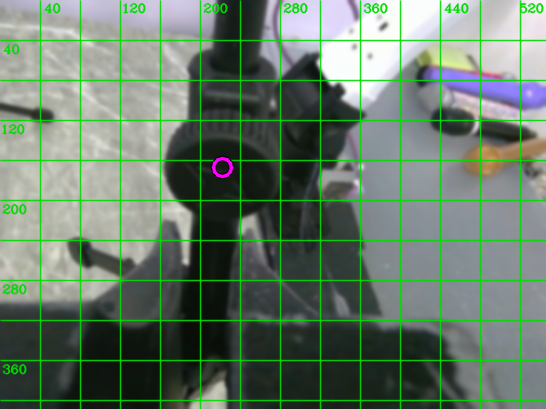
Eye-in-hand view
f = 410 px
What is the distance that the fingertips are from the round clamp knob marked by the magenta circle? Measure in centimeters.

Looks like 7.4 cm.

